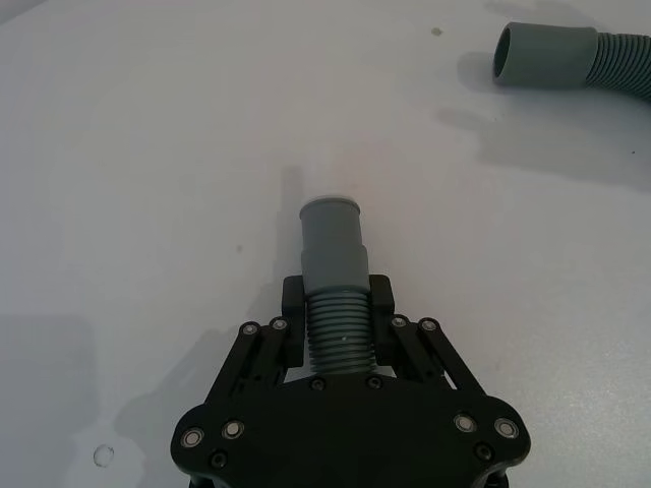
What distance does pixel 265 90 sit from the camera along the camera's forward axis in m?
0.228

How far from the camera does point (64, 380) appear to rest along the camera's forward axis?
0.167 meters

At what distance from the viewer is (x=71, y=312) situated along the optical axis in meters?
0.178

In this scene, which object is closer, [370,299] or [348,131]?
[370,299]

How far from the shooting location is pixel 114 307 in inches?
7.05

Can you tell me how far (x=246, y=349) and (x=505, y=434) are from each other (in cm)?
8.4

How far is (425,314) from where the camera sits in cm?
17.7

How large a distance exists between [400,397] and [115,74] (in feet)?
0.784

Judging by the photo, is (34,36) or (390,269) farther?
(34,36)

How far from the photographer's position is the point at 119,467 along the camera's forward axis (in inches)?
6.06

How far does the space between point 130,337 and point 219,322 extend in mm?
39

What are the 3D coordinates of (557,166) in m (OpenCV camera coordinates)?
(0.122, -0.041, 0.207)

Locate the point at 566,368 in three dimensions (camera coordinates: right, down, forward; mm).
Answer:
(102, 52, 168)

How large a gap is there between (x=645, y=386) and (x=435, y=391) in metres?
0.121

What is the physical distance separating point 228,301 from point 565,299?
152mm

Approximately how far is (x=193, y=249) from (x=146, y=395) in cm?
6.7

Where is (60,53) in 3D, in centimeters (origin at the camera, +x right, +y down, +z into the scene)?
(-16.1, -11.7, 24.1)

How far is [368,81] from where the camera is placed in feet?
0.756

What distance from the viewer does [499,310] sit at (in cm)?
17.8

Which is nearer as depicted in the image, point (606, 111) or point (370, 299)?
point (370, 299)

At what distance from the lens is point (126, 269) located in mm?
186
